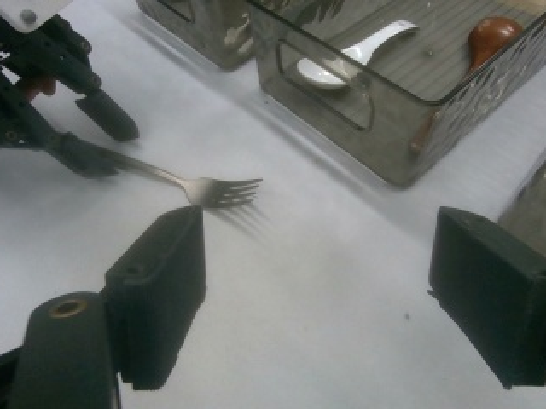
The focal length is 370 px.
Report the depth value at point (505, 203). 23.1 cm.
Identify whichever of point (55, 193) and point (239, 314) lies farther from the camera. Looks like point (55, 193).
Compute the depth of point (522, 355) in camera coordinates. Roughly 6.8 cm.
Which one is closer to the lens, point (103, 246) or point (502, 58), in this image? Point (502, 58) is in front.
How far does the camera sit from point (296, 46)? Around 23.0 cm.
Measure point (505, 203) to point (522, 355), straight line. ~19.4 cm
Please compute the straight-line distance between point (55, 193) and point (296, 46). Approximately 19.5 cm.
